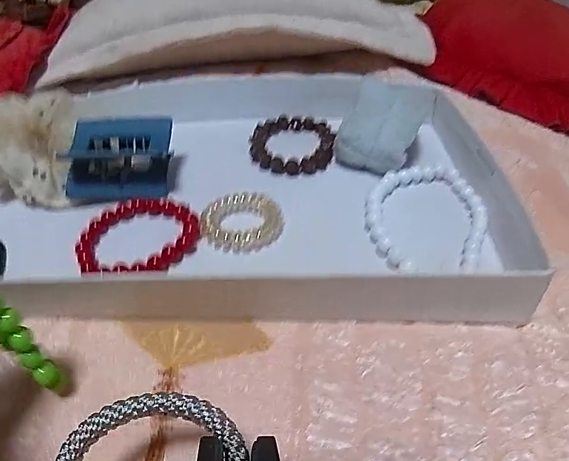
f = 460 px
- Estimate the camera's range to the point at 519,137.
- Approx. 34.7 cm
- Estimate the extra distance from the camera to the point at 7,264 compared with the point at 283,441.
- Approx. 7.7 cm
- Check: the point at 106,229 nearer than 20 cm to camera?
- No
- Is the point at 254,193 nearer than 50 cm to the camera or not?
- Yes
